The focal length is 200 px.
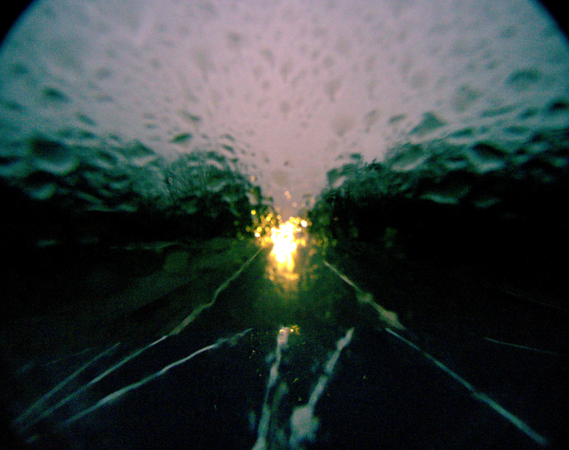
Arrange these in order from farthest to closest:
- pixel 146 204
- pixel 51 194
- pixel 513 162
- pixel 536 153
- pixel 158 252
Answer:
pixel 146 204
pixel 51 194
pixel 513 162
pixel 536 153
pixel 158 252

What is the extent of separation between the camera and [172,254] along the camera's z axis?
578 inches

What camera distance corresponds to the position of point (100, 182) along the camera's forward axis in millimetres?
31437

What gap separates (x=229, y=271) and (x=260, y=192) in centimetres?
5543

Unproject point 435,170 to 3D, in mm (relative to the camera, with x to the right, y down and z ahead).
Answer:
(18110, -6898, 24205)

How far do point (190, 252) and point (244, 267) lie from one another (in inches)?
337

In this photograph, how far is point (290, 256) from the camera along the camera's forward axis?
11.0m

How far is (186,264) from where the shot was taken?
10023 mm

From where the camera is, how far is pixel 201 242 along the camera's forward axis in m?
25.0

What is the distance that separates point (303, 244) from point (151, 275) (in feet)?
39.7

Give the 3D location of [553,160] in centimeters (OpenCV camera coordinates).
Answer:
(2323, -580, 1735)

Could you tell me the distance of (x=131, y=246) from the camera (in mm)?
22688

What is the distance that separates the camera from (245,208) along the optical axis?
59774mm

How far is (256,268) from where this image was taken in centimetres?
818

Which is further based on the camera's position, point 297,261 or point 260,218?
point 260,218

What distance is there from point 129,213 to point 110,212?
28.0 m

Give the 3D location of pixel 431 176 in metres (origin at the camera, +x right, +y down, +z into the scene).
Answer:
(16.34, -5.74, 22.42)

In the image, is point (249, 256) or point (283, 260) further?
point (249, 256)

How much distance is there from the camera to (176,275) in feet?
25.8

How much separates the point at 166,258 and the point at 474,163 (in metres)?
33.8

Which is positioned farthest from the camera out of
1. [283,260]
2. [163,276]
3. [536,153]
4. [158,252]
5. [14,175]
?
[14,175]

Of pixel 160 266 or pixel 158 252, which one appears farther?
pixel 158 252

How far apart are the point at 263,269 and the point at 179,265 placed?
4438 millimetres
